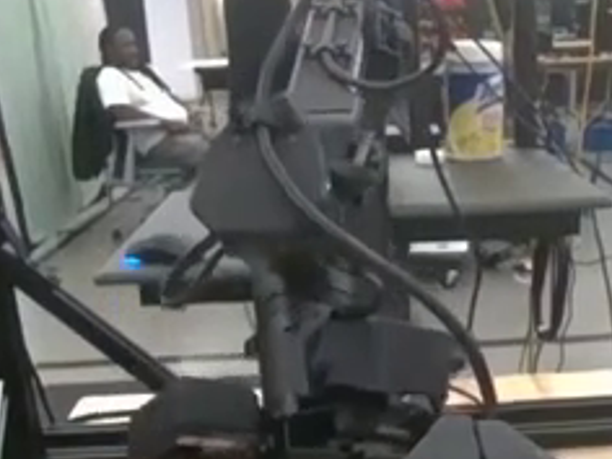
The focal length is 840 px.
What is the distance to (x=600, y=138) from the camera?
4.971m

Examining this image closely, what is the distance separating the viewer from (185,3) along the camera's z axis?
18.319ft

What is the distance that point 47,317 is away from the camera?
0.830 metres

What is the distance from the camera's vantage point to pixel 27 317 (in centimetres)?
86.8

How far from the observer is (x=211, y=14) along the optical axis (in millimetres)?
5600

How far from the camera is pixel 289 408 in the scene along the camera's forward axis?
380 millimetres

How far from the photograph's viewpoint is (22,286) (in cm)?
81.1
